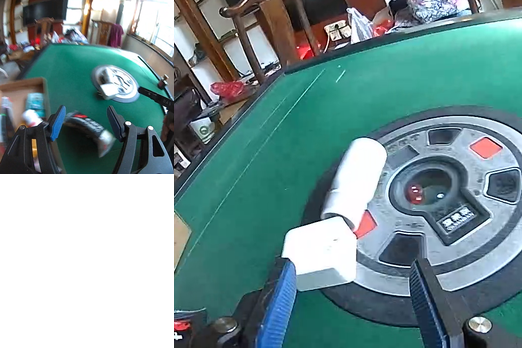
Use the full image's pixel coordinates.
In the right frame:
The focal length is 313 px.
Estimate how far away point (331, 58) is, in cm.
63.3
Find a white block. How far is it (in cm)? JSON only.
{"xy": [323, 256], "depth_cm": 20.9}
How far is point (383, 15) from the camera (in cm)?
188.9
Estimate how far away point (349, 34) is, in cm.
216.3
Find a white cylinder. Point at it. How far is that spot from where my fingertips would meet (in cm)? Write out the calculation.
Where the fingertips would meet: pixel (355, 270), depth: about 12.9 cm
White cylinder: pixel (358, 177), depth: about 24.3 cm
Forward = object depth - fingertip depth = 24.3 - 12.9 = 11.4 cm
Right of the fingertips: about 0.4 cm
Down from the fingertips: about -4.2 cm
Straight-line distance = sqrt(forward^2 + right^2 + down^2) = sqrt(11.4^2 + 0.4^2 + (-4.2)^2) = 12.2 cm
